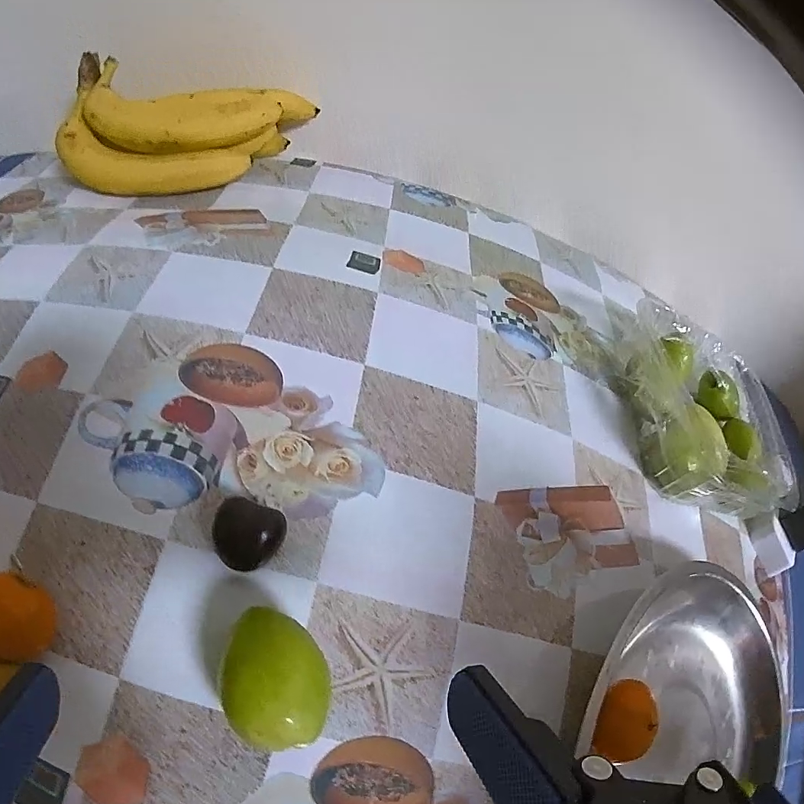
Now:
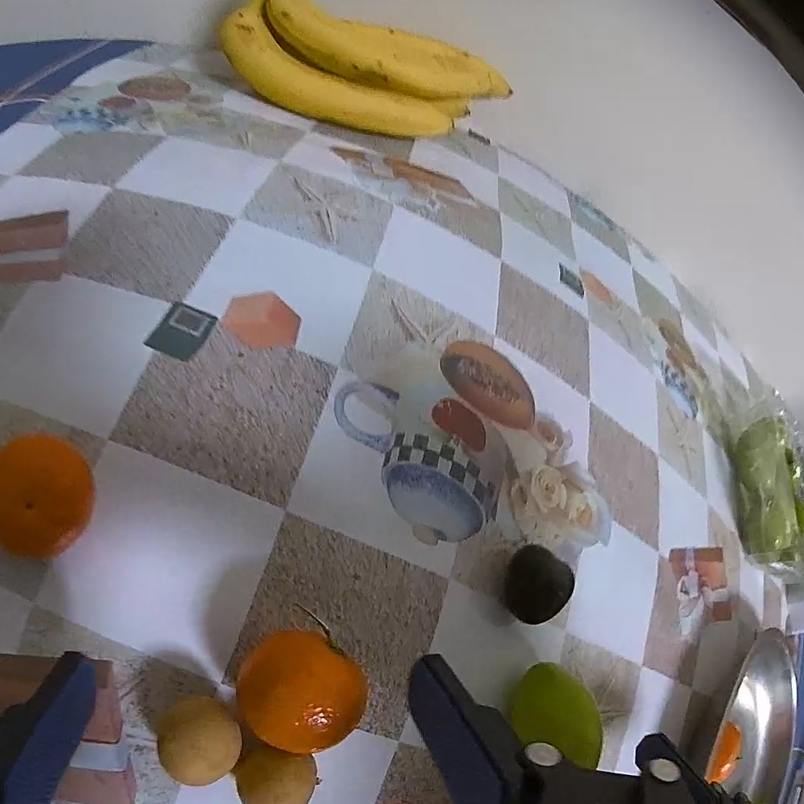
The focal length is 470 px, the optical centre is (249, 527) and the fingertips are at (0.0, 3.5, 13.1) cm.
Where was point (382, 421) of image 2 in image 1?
[113, 425]
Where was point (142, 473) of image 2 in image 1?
out of view
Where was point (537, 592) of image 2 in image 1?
[231, 537]
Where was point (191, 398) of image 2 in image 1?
out of view
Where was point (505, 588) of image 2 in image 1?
[214, 541]
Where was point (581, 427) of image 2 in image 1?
[348, 390]
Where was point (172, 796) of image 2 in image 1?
out of view
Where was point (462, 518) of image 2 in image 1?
[181, 488]
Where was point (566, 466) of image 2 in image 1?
[319, 427]
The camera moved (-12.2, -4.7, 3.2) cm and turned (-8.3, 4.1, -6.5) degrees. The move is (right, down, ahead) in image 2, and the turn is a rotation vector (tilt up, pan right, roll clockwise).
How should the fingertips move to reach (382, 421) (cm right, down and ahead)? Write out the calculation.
Same point in image 1: (113, 425)
Lens distortion: small
Corrected for the turn = (113, 425) rotated by (8.3, -4.1, 6.5) degrees = (86, 329)
Disparity in x = 86 - 382 = -296 px
Pixels from centre = 86 - 249 = -163 px
Depth = (focal length · move right - pixels from centre · move ahead) / disparity = (470 · (-12.2) - (-163) · 3.2) / (-296) = (-5734 - (-521.6)) / (-296) = -5212.4 / (-296) = 17.6 cm
Right of the camera ≈ 5.2 cm
Down from the camera ≈ -4.2 cm
From the fingertips = (right, down, depth) - fingertips = (5.2, -4.2, 17.6) - (0.0, 3.5, 13.1) = (5.2, -7.7, 4.5) cm
Between the fingers? no
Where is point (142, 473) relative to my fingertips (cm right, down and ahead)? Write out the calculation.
Same point in image 1: out of view, so can't triangulate
Depth by eye ≈ 15.5 cm
Right of the camera = (x - centre x) · depth / focal length = (142 - 249) · 15.5 / 470 = -3.5 cm
Down from the camera = (y - centre y) · depth / focal length = (473 - 527) · 15.5 / 470 = -1.8 cm
From the fingertips = (right, down, depth) - fingertips = (-3.5, -1.8, 15.5) - (0.0, 3.5, 13.1) = (-3.5, -5.3, 2.4) cm
Between the fingers? no
